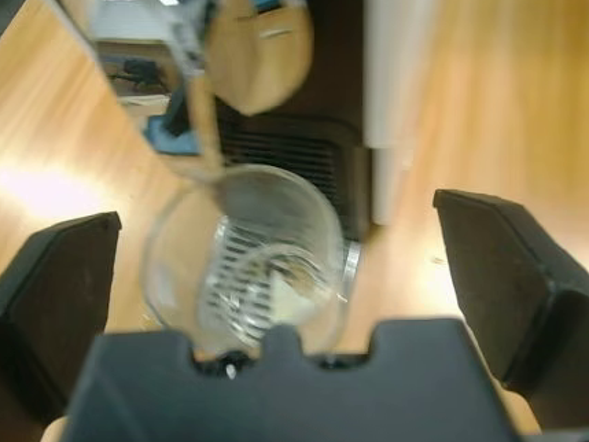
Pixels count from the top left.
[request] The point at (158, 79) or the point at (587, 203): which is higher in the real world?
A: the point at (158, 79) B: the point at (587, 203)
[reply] A
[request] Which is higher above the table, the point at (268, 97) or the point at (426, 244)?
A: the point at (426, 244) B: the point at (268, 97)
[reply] B
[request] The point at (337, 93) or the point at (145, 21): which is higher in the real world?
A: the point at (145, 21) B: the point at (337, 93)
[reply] A
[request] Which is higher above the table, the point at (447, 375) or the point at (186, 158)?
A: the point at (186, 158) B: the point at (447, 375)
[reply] B
